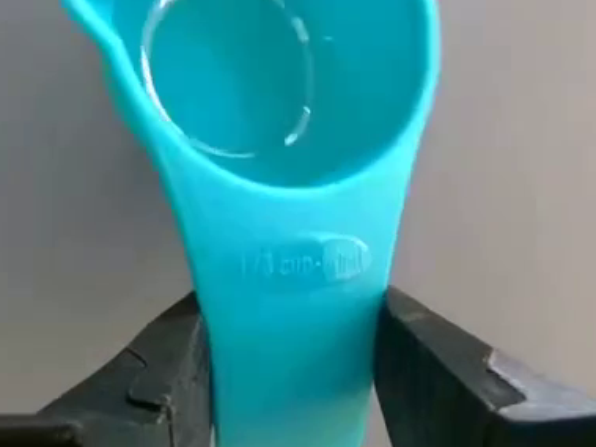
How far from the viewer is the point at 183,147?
73 millimetres

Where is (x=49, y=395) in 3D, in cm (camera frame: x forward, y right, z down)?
(13.4, -6.8, 4.7)

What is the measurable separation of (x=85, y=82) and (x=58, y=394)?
0.083 meters

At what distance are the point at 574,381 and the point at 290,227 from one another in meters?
0.135

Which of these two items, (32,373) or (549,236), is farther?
(549,236)

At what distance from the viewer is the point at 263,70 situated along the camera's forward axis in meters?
0.104

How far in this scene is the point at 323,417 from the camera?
0.095 m

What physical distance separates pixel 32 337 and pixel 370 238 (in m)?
0.098

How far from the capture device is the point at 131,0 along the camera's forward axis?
0.089 metres

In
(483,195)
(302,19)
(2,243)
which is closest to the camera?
(302,19)

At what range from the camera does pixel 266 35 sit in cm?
10.3

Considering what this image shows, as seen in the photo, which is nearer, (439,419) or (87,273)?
(439,419)

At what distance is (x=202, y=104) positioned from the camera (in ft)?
0.337

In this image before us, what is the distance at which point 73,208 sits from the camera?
5.03 inches

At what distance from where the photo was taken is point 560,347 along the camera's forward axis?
0.165 meters

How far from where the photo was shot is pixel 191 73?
10.1 centimetres

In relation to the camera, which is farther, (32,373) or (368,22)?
(32,373)

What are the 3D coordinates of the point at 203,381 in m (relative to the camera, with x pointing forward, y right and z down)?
(0.081, -0.015, 0.025)

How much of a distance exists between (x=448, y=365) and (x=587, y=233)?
113mm

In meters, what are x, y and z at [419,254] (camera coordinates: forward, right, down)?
(0.150, 0.034, 0.009)

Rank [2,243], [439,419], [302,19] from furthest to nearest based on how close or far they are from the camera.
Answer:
[2,243] → [302,19] → [439,419]

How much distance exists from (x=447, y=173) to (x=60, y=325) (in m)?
0.114

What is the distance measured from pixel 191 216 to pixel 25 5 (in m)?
0.083
